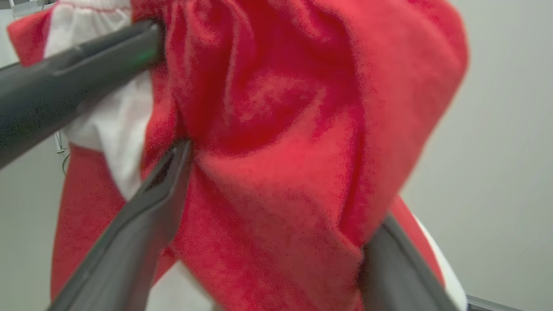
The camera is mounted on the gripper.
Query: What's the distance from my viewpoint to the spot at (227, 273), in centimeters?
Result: ~10 cm
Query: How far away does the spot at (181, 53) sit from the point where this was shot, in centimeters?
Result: ~8 cm
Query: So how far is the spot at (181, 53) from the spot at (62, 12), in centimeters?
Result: ~4 cm
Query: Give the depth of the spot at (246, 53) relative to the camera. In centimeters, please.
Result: ~8 cm
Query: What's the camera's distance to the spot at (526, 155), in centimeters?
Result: ~54 cm
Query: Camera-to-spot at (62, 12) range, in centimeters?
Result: ~8 cm
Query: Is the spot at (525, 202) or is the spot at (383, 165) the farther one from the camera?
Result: the spot at (525, 202)
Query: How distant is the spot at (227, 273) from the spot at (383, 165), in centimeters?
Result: ~6 cm
